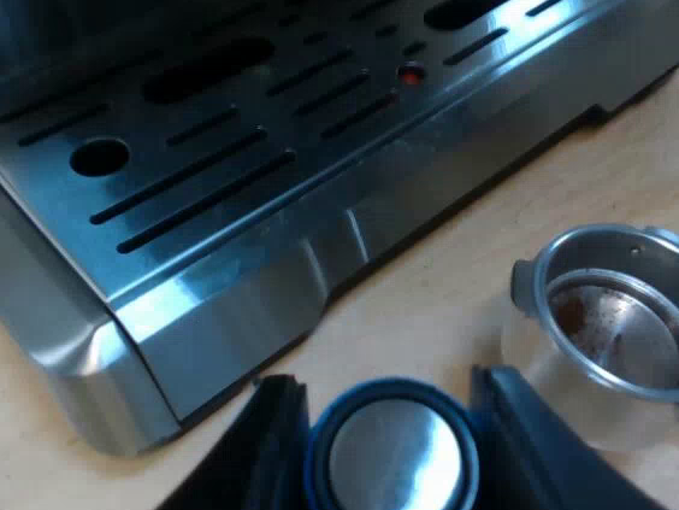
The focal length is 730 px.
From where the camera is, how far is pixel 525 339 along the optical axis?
199 millimetres

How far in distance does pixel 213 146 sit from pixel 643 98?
224 millimetres

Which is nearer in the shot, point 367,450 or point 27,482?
point 367,450

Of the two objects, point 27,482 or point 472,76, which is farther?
point 472,76

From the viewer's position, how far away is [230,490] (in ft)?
0.271

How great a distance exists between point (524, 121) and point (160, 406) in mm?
172

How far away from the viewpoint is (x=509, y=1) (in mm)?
307

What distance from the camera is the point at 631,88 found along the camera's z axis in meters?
0.328

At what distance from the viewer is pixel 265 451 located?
91 millimetres

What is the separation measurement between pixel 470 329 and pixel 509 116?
83 mm

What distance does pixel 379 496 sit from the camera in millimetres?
96

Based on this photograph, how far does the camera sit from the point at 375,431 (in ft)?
0.329

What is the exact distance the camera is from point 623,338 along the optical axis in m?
0.214

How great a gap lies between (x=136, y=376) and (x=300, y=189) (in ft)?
0.254

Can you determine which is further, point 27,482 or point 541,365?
point 27,482

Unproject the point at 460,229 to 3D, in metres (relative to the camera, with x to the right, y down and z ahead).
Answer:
(0.051, -0.011, 0.303)

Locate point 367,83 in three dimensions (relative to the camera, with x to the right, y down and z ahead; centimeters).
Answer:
(1.1, -6.4, 27.4)

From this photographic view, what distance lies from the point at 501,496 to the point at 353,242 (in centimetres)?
16.0

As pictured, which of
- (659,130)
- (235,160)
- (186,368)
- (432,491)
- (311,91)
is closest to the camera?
(432,491)

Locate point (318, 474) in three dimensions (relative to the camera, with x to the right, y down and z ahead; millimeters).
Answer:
(-3, 29, 97)

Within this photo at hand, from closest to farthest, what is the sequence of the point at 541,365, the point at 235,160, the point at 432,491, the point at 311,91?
the point at 432,491 < the point at 541,365 < the point at 235,160 < the point at 311,91

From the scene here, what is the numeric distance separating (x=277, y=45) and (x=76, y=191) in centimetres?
10.1

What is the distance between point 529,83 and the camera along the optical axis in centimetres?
28.2
